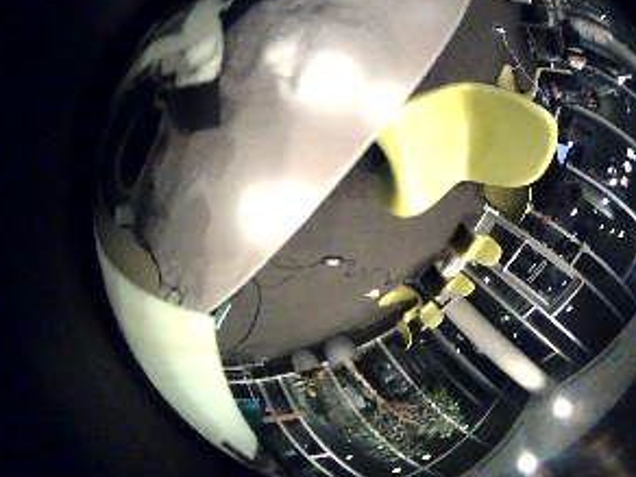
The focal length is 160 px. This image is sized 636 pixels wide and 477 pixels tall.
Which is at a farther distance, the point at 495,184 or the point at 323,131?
the point at 495,184

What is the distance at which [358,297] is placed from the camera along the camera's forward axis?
6.633 feet

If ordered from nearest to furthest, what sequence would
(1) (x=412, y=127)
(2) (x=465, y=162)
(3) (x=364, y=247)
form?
1. (1) (x=412, y=127)
2. (2) (x=465, y=162)
3. (3) (x=364, y=247)

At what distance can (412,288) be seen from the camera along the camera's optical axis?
229.7 centimetres

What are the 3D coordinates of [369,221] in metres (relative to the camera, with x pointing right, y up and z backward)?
(0.385, 0.128, -1.221)

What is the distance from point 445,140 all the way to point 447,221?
168.7 centimetres

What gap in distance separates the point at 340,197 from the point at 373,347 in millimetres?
3750

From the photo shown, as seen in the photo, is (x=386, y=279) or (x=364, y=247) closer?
(x=364, y=247)

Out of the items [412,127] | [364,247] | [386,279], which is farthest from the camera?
[386,279]

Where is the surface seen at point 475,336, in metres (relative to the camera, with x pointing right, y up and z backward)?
(2.618, -2.131, -1.941)

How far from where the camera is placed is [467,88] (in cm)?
23.4

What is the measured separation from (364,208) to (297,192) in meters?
1.08

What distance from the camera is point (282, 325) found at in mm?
1917

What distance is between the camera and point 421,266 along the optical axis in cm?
218.3

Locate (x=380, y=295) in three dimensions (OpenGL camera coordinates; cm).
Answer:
(81.8, -83.8, -222.4)

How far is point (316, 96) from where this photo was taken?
7.2 centimetres

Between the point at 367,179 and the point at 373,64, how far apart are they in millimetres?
991

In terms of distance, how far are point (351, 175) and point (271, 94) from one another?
0.94m

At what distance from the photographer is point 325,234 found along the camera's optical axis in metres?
1.19

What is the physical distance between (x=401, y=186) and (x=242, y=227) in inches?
23.12

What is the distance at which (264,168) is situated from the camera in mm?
94

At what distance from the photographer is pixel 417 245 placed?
5.641 ft

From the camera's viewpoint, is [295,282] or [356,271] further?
[356,271]
